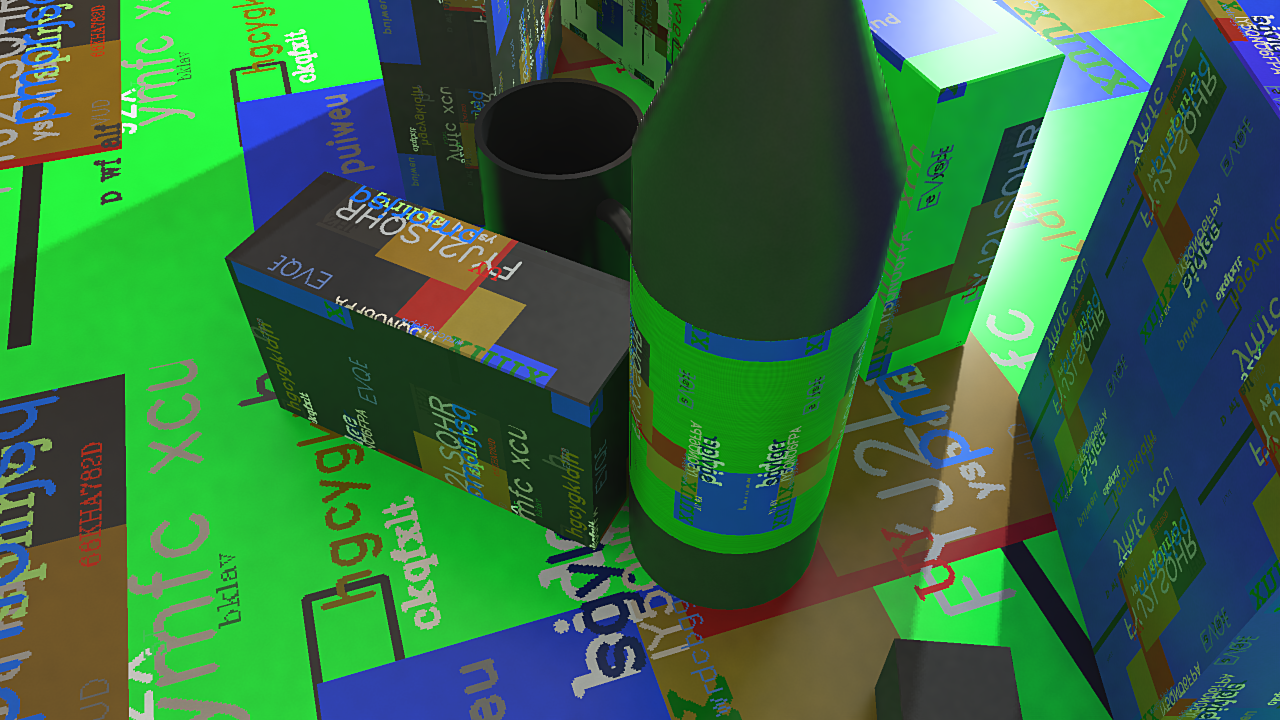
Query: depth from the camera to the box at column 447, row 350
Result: 373 mm
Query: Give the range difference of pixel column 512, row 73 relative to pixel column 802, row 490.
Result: 173 mm
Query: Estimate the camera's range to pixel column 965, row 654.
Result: 352 mm
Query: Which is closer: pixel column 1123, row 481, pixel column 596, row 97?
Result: Pixel column 1123, row 481
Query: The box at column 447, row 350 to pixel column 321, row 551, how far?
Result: 110 mm
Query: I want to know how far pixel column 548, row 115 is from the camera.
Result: 476 mm
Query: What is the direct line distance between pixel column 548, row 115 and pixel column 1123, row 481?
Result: 281 mm
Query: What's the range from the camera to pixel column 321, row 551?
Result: 420 mm
